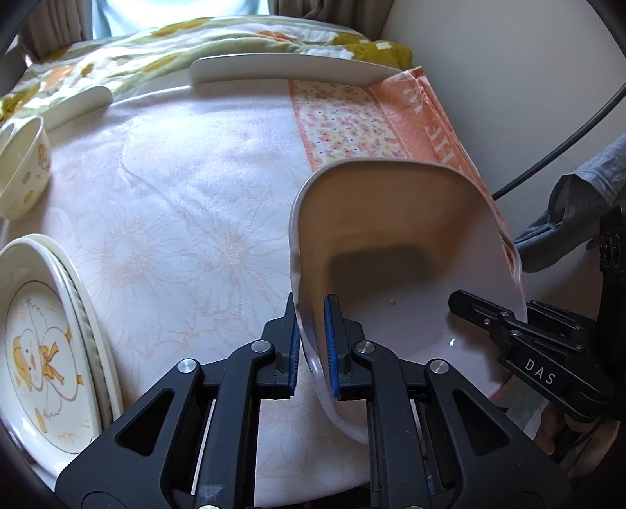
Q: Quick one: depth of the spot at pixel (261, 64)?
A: 8.5 inches
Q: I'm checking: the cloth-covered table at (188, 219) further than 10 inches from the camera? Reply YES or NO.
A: NO
